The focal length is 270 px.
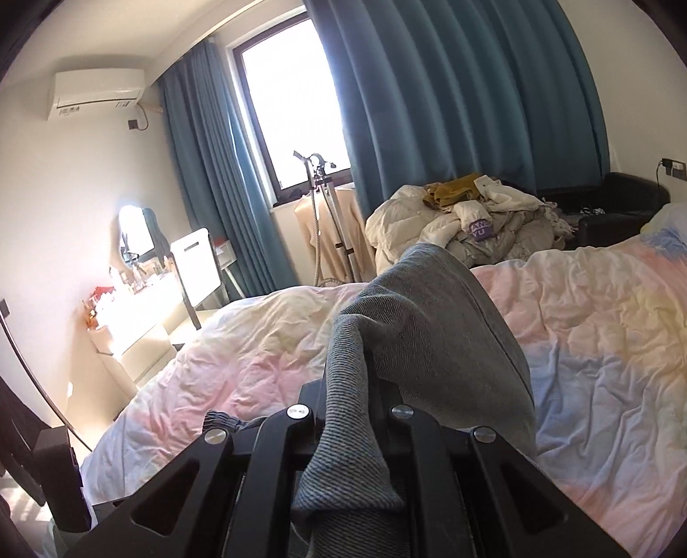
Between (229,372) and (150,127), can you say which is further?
(150,127)

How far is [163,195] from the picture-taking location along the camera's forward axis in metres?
1.643

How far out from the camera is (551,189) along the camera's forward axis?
121.4 centimetres

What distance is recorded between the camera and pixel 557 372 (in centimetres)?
29.9

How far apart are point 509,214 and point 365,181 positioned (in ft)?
2.740

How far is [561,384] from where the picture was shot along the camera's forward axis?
278mm

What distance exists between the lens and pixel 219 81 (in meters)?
1.382

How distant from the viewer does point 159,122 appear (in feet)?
5.022

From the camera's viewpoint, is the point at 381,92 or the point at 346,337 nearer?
the point at 346,337

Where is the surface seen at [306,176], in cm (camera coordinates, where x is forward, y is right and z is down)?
(178.0, -26.1, -71.3)

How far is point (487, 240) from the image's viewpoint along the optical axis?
96.7 centimetres

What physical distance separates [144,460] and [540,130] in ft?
6.799

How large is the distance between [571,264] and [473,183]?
2.382 feet

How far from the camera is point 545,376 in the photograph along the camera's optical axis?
0.994 ft

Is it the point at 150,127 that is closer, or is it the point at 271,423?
the point at 271,423

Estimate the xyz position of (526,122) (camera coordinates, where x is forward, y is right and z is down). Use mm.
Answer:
(1078, 1034, -905)

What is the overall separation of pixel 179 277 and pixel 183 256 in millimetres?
107

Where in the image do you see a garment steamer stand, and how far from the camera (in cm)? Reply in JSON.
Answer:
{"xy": [339, 226], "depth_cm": 140.6}
